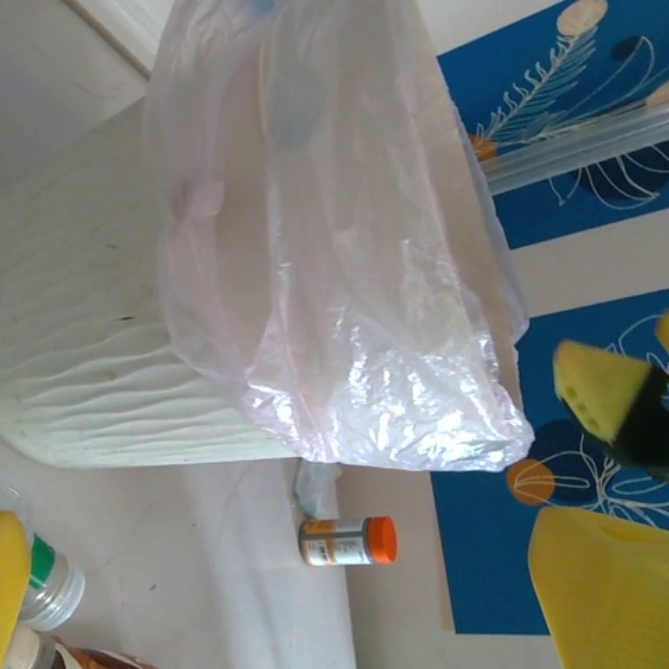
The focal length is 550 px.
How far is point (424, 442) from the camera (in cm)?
24.0
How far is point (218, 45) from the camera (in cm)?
20.2
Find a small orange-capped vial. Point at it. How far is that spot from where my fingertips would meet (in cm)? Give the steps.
Where the fingertips would meet: at (277, 537), depth ≈ 9.4 cm
Small orange-capped vial: at (358, 540), depth ≈ 63.4 cm
Ahead = object depth − fingertip depth = 63.4 − 9.4 = 54.0 cm
Right of the fingertips ≈ 10.3 cm
Down from the fingertips ≈ 20.5 cm
Straight-line distance = √(ahead² + right² + down²) = √(54.0² + 10.3² + 20.5²) = 58.7 cm
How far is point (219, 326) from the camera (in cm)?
20.3
